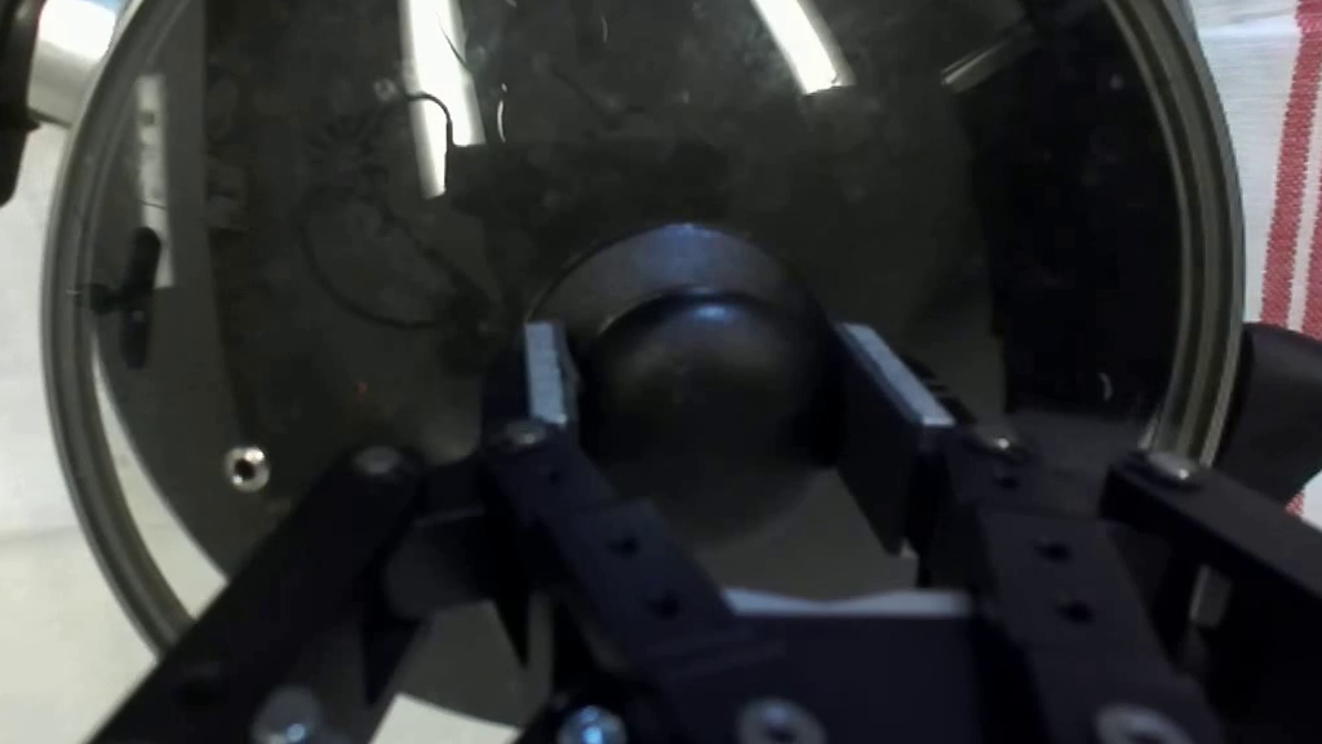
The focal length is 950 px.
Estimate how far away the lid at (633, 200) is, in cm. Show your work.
Real size ≈ 24.7 cm
Opposite edges: (54, 241), (1225, 160)
Size in the image = √((1225 − 54)² + (241 − 160)²) = 1174 px
Distance from the camera = focal length × real size / size in the image = 950 × 24.7 / 1174 = 20.0 cm
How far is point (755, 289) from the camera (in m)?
0.162
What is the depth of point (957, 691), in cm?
8.6
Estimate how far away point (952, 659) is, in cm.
9.0
